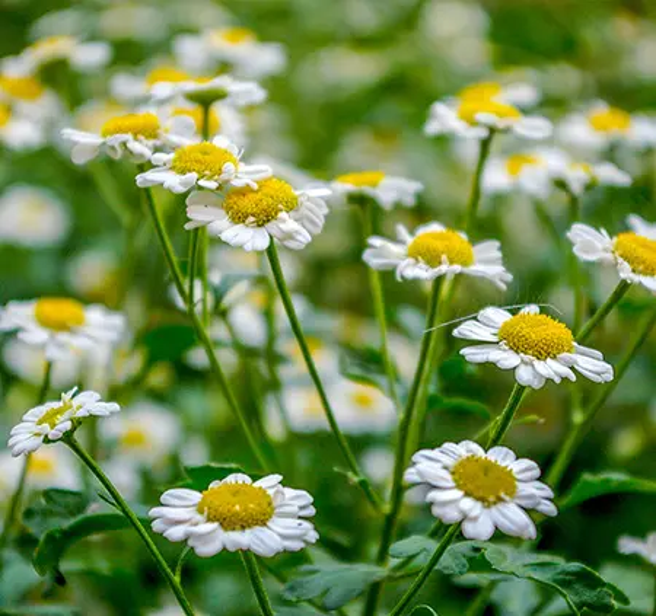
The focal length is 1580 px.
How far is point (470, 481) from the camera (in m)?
0.19
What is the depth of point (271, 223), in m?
0.21
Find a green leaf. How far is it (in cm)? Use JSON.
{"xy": [333, 583], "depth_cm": 20.7}
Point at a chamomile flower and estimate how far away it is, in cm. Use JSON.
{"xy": [238, 517], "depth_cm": 19.0}
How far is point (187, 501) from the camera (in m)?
0.19
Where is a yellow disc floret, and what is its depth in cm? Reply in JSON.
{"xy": [236, 506], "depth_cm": 19.1}
